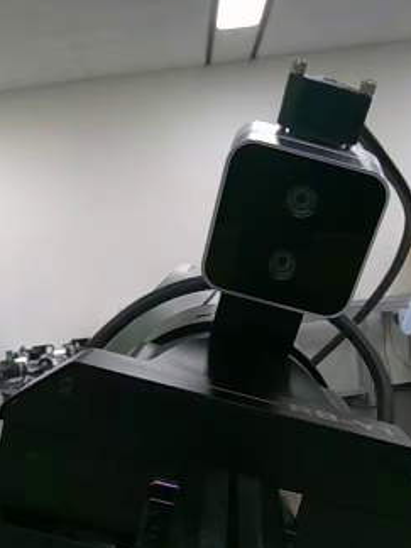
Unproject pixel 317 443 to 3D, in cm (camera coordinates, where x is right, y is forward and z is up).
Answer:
(2.8, 16.2, -4.2)

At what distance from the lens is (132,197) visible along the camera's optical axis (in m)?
4.93

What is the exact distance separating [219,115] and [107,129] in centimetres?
80.6

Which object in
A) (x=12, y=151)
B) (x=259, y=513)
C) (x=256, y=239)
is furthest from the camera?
(x=12, y=151)

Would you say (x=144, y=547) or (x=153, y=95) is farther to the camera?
(x=153, y=95)

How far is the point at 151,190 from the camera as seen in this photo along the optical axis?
4.93 metres

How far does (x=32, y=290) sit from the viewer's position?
4882mm

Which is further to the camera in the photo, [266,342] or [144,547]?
[266,342]

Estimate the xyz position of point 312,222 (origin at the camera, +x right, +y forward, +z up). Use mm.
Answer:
(28, 174, 13)

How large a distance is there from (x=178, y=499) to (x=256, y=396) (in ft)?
0.11

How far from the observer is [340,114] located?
179 mm

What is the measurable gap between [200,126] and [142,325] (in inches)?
189.37

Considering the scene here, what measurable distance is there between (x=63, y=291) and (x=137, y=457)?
15.801ft

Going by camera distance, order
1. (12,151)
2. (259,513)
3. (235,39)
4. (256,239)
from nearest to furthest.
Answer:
1. (259,513)
2. (256,239)
3. (235,39)
4. (12,151)

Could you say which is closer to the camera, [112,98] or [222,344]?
[222,344]

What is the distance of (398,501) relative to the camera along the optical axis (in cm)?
16.2

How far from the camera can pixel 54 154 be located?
4.97 meters

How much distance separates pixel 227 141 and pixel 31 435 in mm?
4886

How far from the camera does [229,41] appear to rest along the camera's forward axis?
4651 mm

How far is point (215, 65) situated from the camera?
5.01 m

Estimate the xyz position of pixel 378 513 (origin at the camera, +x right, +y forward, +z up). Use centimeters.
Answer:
(4.4, 16.3, -6.1)

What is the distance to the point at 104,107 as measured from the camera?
4997mm

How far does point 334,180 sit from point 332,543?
9.3 cm
